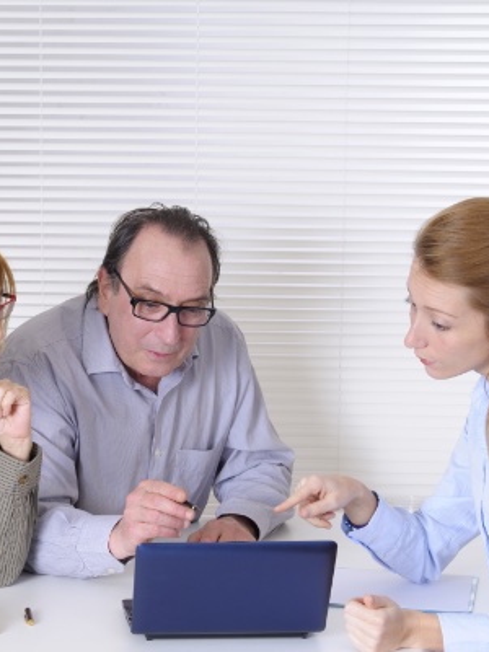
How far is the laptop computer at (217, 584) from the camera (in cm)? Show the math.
Edges: (123, 602), (330, 600)
Physical size ~ 29.4 cm
Size in the image = sqrt((330 - 123)**2 + (602 - 600)**2) = 207 px
Focal length ~ 1420 px
Depth = focal length * physical size / size in the image = 1420 * 29.4 / 207 = 201.7 cm
